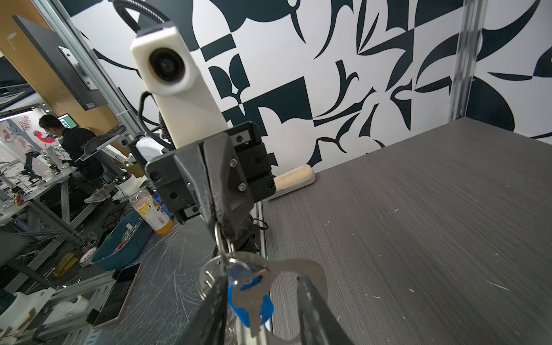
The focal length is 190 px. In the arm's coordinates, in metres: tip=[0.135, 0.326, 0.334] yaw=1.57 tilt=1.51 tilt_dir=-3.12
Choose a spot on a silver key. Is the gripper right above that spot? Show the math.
Silver key: at (249, 301)
Spot straight below the gripper: below the picture
Gap right in the picture: about -0.014 m
Gap up in the picture: about 0.004 m
Picture right, in the arm's axes = (cos(yaw), sin(yaw)) = (cos(1.57), sin(1.57)) = (0.001, 1.000)
Picture up, in the arm's axes = (-sin(yaw), cos(yaw)) = (-1.000, 0.001)
Move = gap right * picture right + gap up * picture up = -0.014 * (0.001, 1.000) + 0.004 * (-1.000, 0.001) = (-0.004, -0.014) m
Target = tip + move = (0.135, 0.326) + (-0.004, -0.014) = (0.131, 0.312) m
Distance to move = sqrt((-0.004)^2 + (-0.014)^2) = 0.015 m
Lined up (within 0.02 m)? 0.015 < 0.02, so yes
